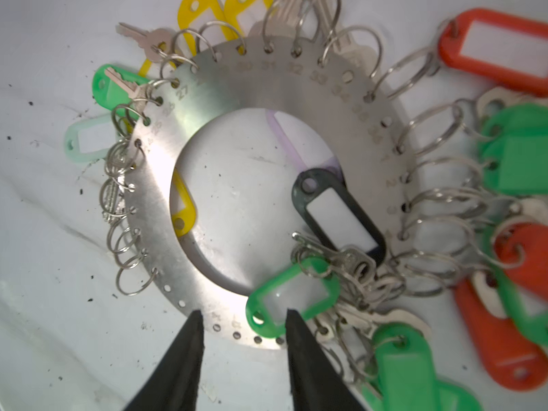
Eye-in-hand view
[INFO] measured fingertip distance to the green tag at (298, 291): 3.3 cm
